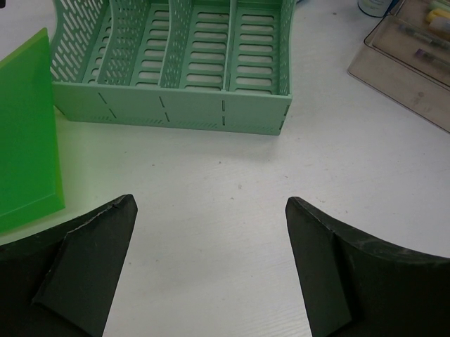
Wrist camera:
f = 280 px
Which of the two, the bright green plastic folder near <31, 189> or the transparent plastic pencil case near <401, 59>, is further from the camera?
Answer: It's the transparent plastic pencil case.
